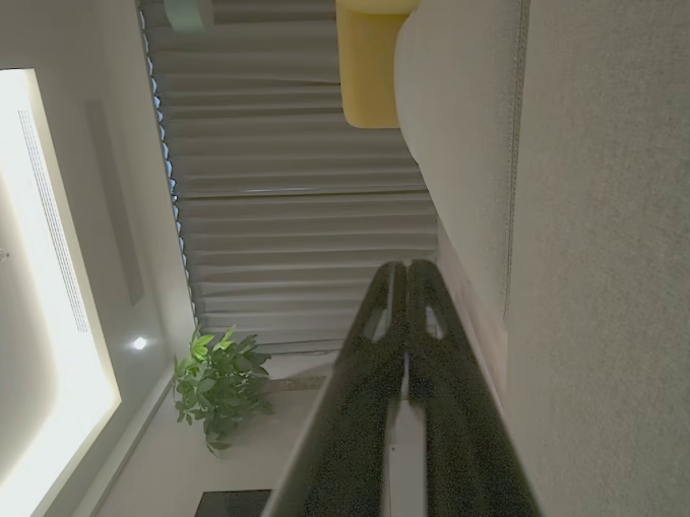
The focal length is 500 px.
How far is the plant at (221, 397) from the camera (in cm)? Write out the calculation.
True size ≈ 76.0 cm
Edges: (218, 336), (225, 448)
Apparent size = √((225 - 218)² + (448 - 336)²) = 112 px
Distance = focal length · true size / apparent size = 500 · 76.0 / 112 = 339.3 cm
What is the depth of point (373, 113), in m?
2.872
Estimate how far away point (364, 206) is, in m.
3.994
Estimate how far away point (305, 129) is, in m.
3.763
